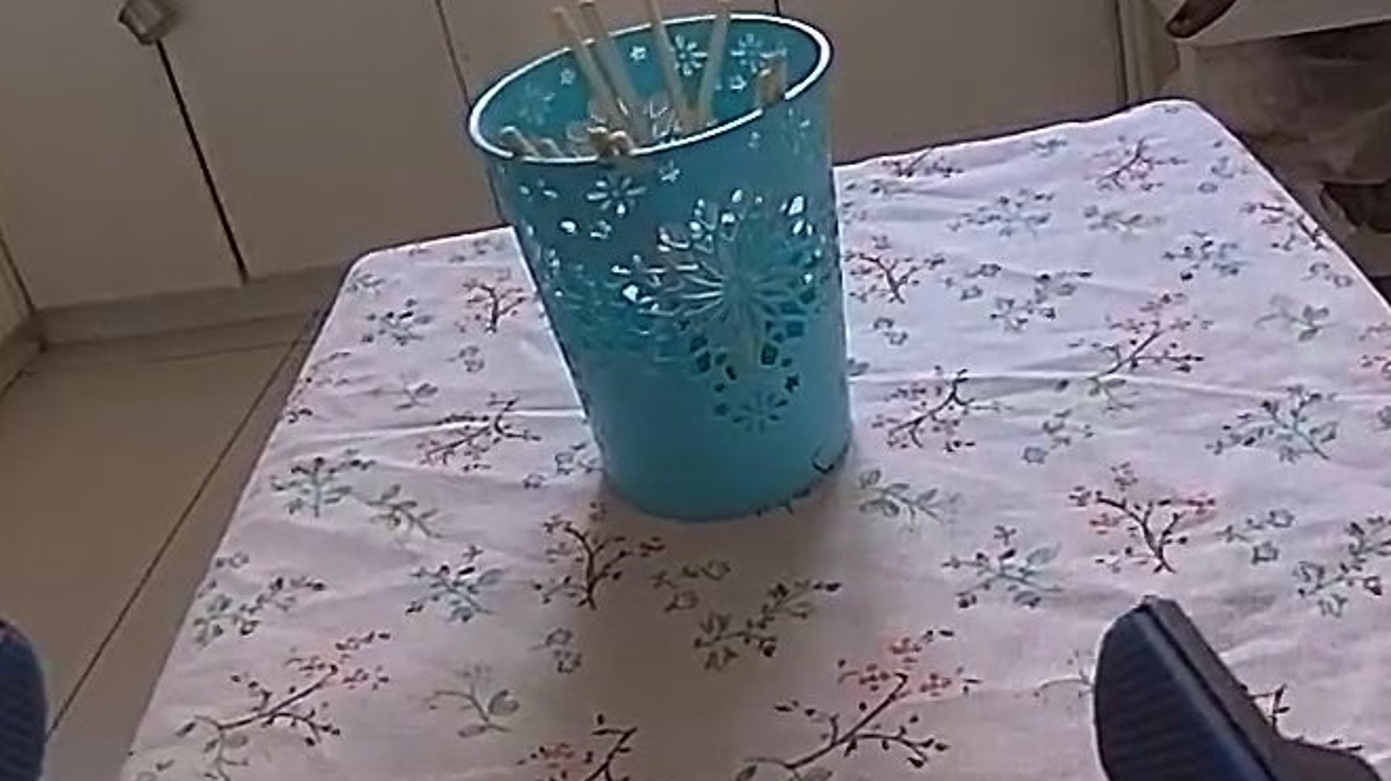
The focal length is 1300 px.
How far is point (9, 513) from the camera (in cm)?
142.7
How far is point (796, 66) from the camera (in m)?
0.473
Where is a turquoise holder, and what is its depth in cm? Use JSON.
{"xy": [712, 311], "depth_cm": 43.1}
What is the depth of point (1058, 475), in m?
0.445
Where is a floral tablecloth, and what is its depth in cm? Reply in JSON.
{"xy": [995, 539], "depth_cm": 42.5}
